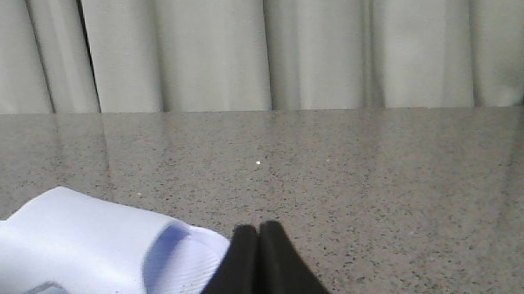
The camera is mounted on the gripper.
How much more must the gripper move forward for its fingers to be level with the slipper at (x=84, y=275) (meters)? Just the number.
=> 0.081
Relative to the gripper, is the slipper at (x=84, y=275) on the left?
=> Yes.
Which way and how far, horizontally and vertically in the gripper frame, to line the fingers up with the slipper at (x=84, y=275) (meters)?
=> 0.087 left, then 0.068 down
